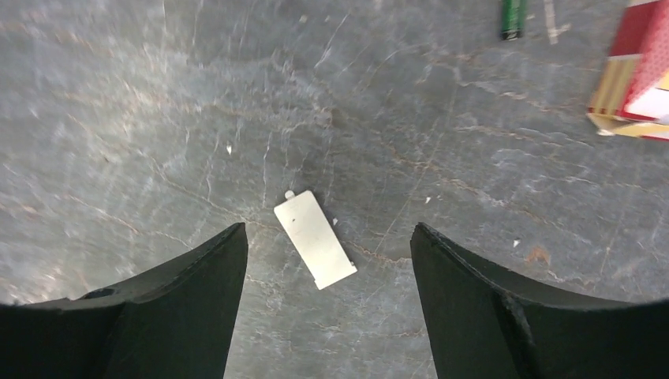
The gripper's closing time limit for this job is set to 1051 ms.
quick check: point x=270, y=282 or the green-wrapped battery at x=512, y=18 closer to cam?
the green-wrapped battery at x=512, y=18
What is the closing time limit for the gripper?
1051 ms.
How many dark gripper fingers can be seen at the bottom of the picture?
There are two dark gripper fingers.
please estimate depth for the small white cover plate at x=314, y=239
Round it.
8 inches
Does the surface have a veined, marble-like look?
Yes, it does.
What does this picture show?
Two dark gripper fingers reach over a grey, veined surface with a small white rectangular piece between them, and part of a green cylinder and a red and yellow object lie near the top edge and upper right.
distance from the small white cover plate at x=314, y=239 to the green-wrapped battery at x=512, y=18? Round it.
6 inches
